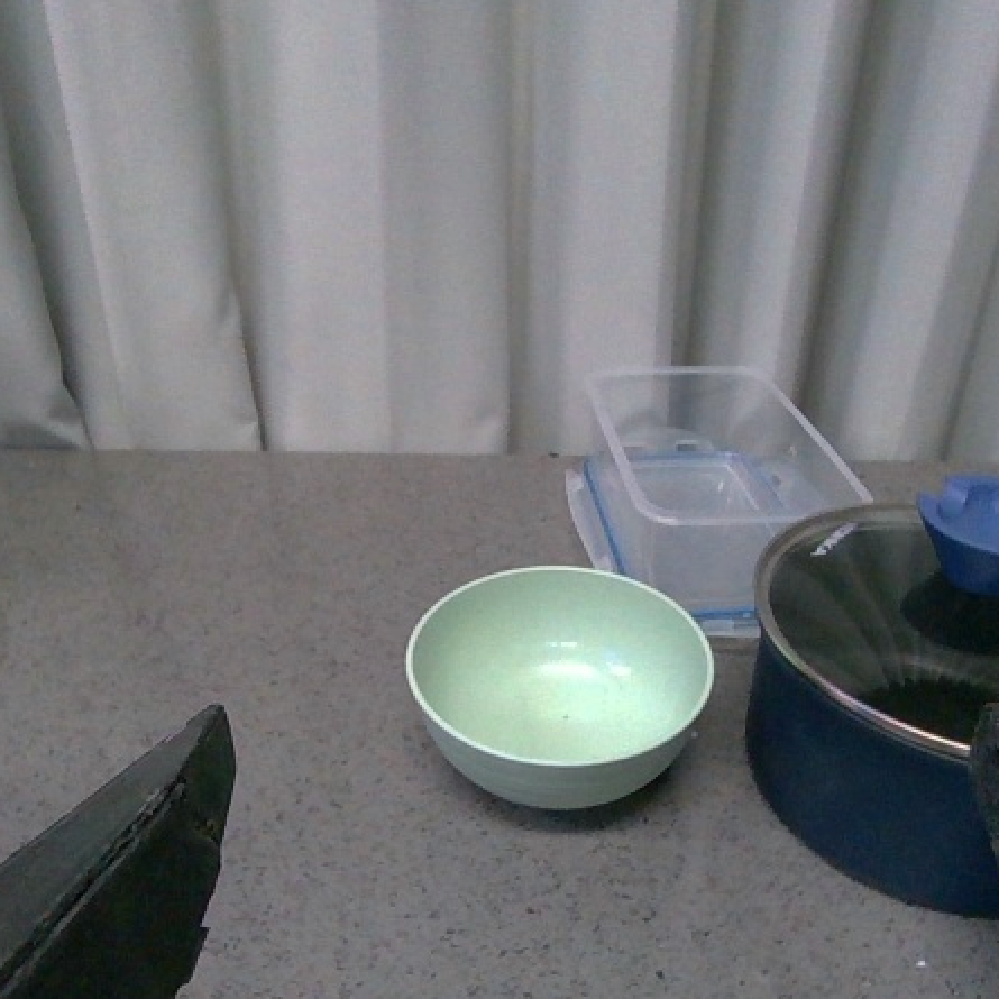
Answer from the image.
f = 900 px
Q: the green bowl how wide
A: 5.1 inches
